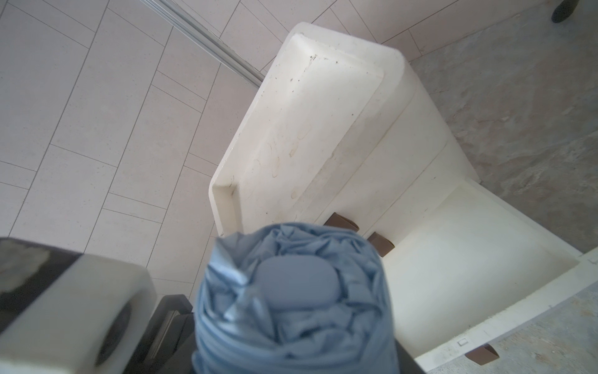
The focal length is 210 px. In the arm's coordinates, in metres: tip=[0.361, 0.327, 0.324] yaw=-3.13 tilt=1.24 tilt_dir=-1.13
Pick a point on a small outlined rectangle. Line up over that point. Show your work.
Small outlined rectangle: pixel (463, 341)
Where the gripper would land: (461, 332)
Error right in the image ~ -0.001 m
Error up in the image ~ -0.008 m
Image right, in the arm's axes = (cos(yaw), sin(yaw)) = (cos(-3.13), sin(-3.13)) = (-1.000, -0.012)
Image up, in the arm's axes = (-sin(yaw), cos(yaw)) = (0.012, -1.000)
Move = error right * image right + error up * image up = -0.001 * (-1.000, -0.012) + (-0.008) * (0.012, -1.000) = (0.001, 0.008) m
Goal = tip + move = (0.361, 0.327) + (0.001, 0.008) = (0.362, 0.335) m
Distance to move = sqrt(0.001**2 + 0.008**2) = 0.008 m
Lined up before the move (within 0.02 m)? 0.008 < 0.02, so yes
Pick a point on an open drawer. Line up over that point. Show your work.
Open drawer: pixel (469, 252)
Where the gripper would land: (461, 332)
Error right in the image ~ 0.022 m
Error up in the image ~ 0.090 m
Image right, in the arm's axes = (cos(yaw), sin(yaw)) = (cos(-3.13), sin(-3.13)) = (-1.000, -0.012)
Image up, in the arm's axes = (-sin(yaw), cos(yaw)) = (0.012, -1.000)
Move = error right * image right + error up * image up = 0.022 * (-1.000, -0.012) + 0.090 * (0.012, -1.000) = (-0.021, -0.090) m
Goal = tip + move = (0.361, 0.327) + (-0.021, -0.090) = (0.340, 0.237) m
Distance to move = sqrt((-0.021)**2 + (-0.090)**2) = 0.092 m
Lined up before the move (within 0.02 m)? 0.092 >= 0.02, so no
